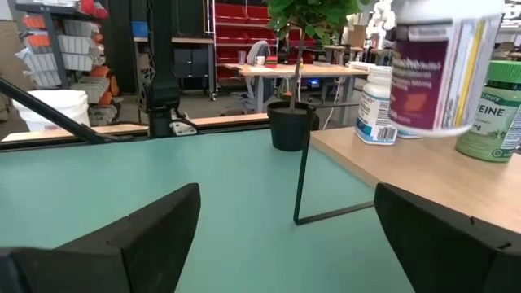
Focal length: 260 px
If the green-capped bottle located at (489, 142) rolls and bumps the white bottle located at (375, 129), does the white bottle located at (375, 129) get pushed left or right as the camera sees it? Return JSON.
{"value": "left"}
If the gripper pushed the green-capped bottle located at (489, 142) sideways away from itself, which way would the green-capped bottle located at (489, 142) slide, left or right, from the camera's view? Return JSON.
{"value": "right"}
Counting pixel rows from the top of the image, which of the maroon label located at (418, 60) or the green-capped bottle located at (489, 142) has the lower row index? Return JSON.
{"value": "the maroon label"}
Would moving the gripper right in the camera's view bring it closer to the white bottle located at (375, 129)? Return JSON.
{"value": "yes"}
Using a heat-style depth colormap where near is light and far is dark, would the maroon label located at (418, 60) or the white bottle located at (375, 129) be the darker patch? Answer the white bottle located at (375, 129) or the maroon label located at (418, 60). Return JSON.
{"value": "the white bottle"}
